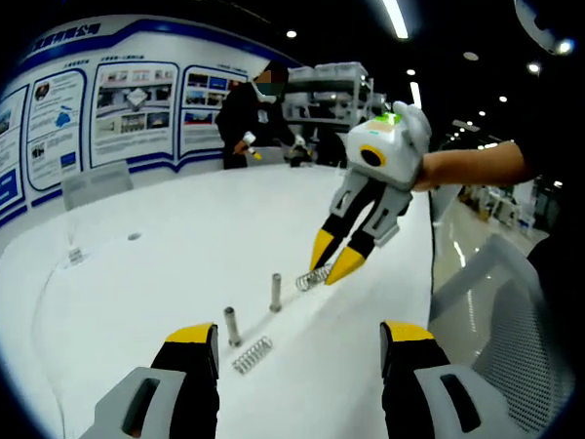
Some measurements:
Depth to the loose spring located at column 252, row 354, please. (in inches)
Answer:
7.6 in
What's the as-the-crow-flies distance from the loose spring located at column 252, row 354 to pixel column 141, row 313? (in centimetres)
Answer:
17.1 cm
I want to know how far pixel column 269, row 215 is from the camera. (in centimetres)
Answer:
58.9 cm
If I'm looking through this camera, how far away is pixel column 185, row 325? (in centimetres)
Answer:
21.6 cm
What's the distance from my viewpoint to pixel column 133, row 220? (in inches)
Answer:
18.7 in
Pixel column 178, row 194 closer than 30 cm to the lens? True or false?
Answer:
false
